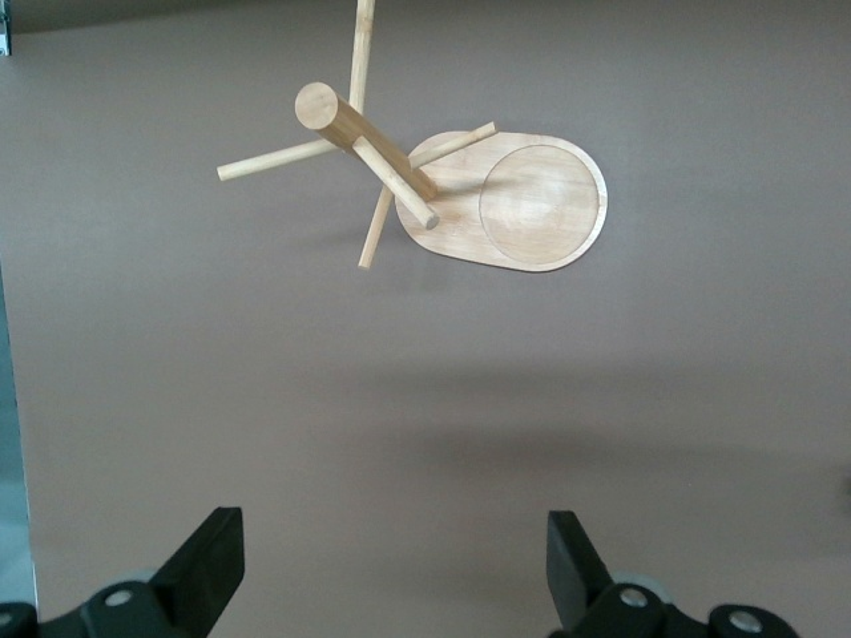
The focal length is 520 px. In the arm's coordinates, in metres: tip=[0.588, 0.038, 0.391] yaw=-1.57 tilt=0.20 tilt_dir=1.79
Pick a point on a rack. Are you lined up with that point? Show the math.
Rack: at (524, 202)
Where the gripper would land: (494, 334)
Offset right in the picture ≈ 0.031 m
Offset up in the picture ≈ 0.136 m
Picture right, in the arm's axes = (cos(yaw), sin(yaw)) = (cos(-1.57), sin(-1.57)) = (0.001, -1.000)
Picture up, in the arm's axes = (-sin(yaw), cos(yaw)) = (1.000, 0.001)
Move = offset right × picture right + offset up × picture up = 0.031 × (0.001, -1.000) + 0.136 × (1.000, 0.001) = (0.136, -0.031) m
New position = tip + move = (0.588, 0.038) + (0.136, -0.031) = (0.724, 0.007) m
Distance to move = √(0.136² + (-0.031)²) = 0.139 m
Lined up (within 0.02 m)? 0.139 ≥ 0.02, so no
